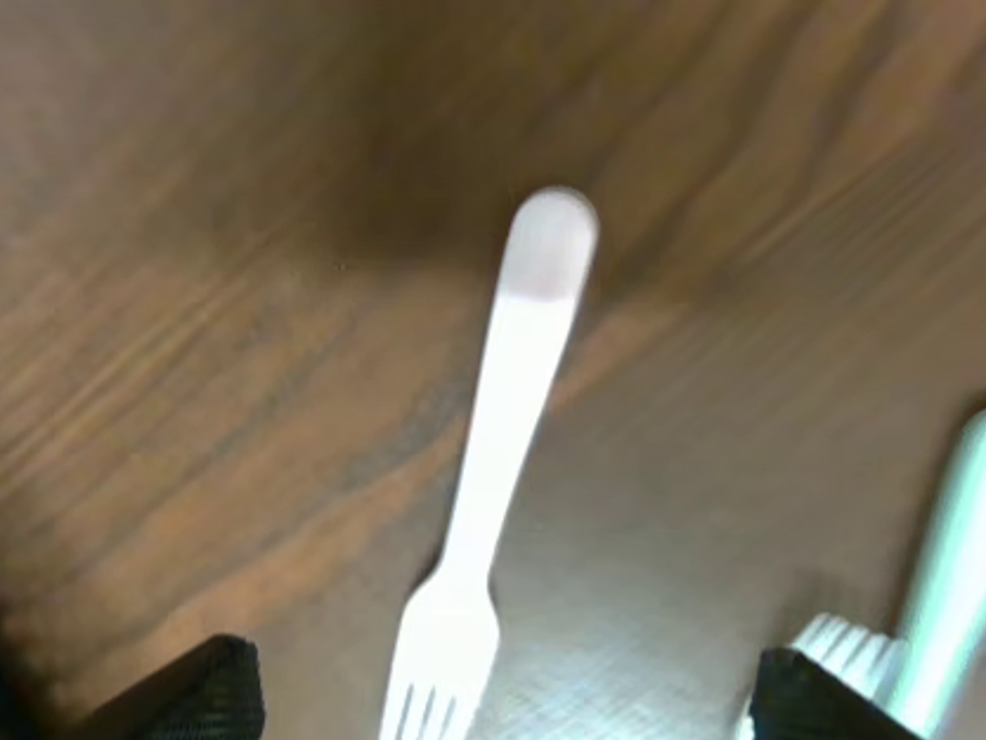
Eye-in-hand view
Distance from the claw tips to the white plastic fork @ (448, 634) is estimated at 12.3 centimetres.
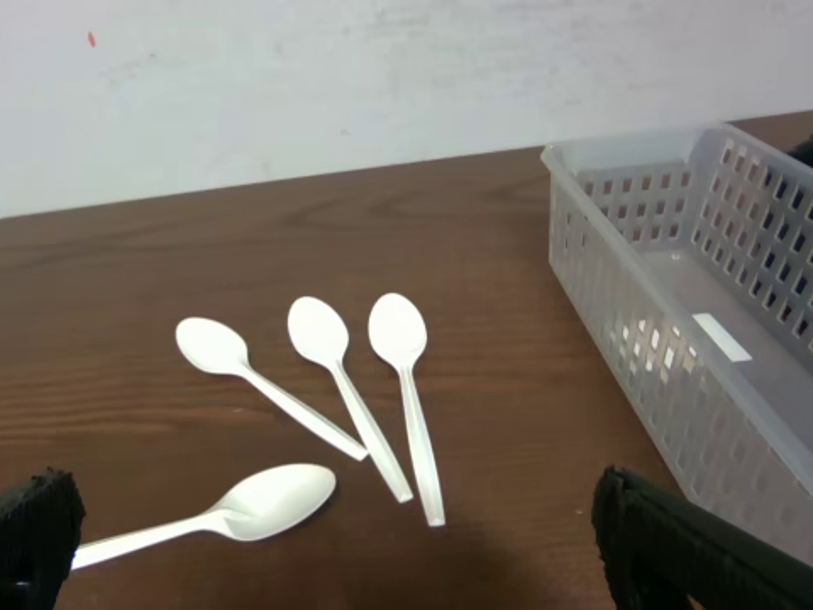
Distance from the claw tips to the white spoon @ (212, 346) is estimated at 29.0 centimetres.
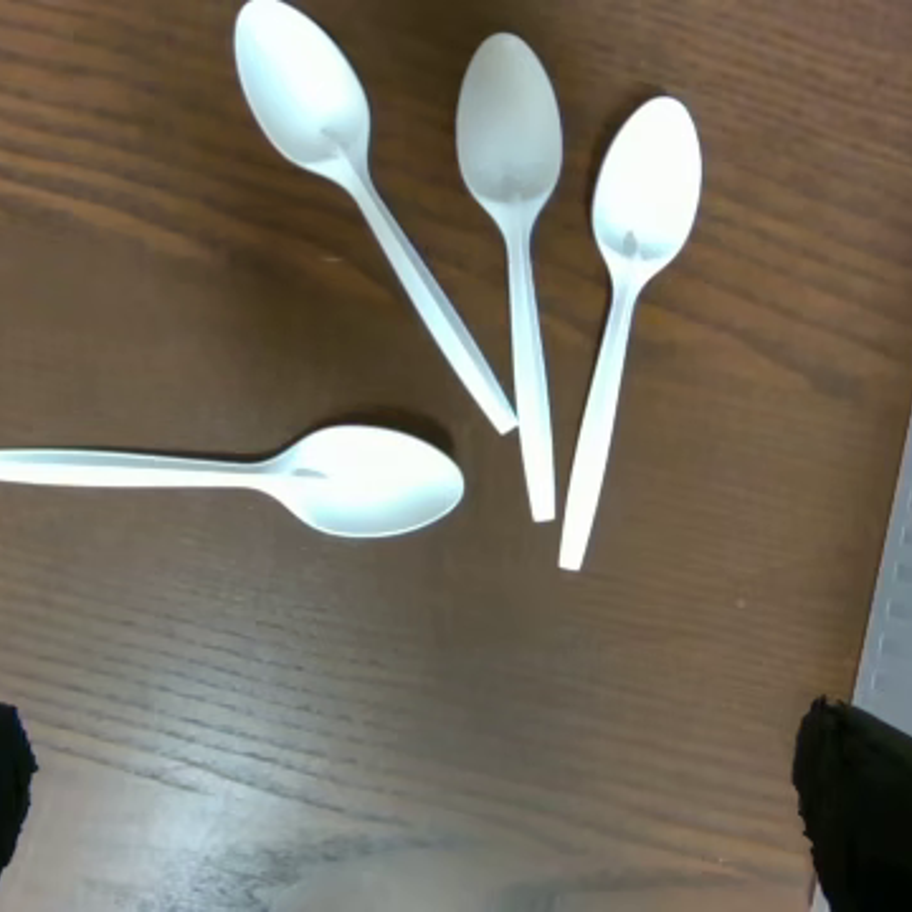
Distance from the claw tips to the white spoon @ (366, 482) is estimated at 18.8 centimetres.
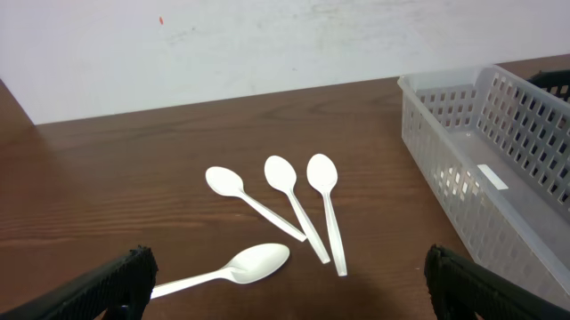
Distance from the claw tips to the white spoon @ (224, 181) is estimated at 28.9 centimetres.
